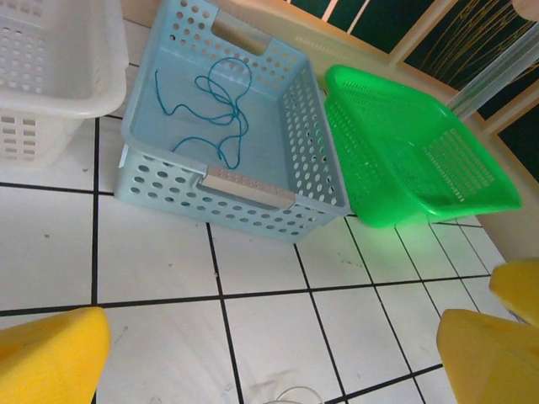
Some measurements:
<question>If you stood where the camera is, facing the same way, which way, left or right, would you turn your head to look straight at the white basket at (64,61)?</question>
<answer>left</answer>
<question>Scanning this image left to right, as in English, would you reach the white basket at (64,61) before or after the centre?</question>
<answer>before</answer>
